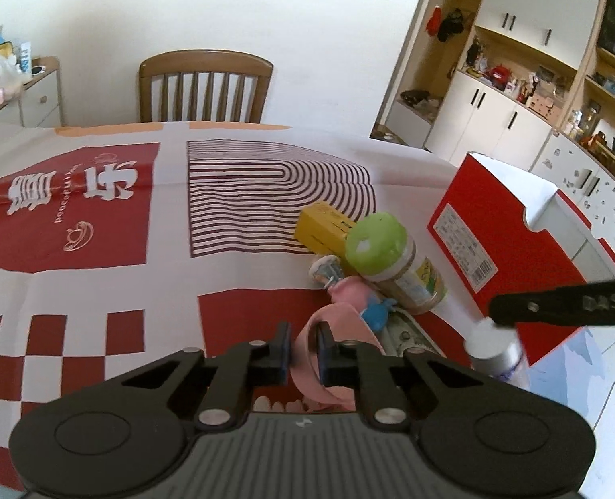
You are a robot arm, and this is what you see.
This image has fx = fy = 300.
range to the spot at (465, 398) (cm) = 6
the wooden chair at (208, 92) z distance from camera (cm) = 91
range to the banknote at (406, 335) (cm) = 20
relative depth the spot at (434, 260) wrt the yellow box at (326, 230) (cm) = 6
front-most of the pink bowl at (338, 322), the spot at (236, 30) = pink bowl at (338, 322)
range the yellow box at (326, 230) to the wooden chair at (208, 92) (cm) = 92
camera-to-spot at (446, 362) distance (cm) = 8
